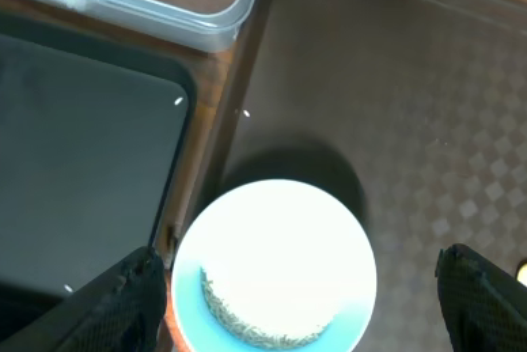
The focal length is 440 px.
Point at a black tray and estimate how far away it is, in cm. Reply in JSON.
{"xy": [25, 114], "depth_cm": 29.6}
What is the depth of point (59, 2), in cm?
29.4
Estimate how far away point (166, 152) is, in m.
0.304
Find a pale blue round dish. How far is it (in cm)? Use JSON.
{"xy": [351, 325], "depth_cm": 27.3}
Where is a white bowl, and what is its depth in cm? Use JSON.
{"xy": [277, 216], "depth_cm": 30.0}
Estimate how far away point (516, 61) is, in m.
0.346
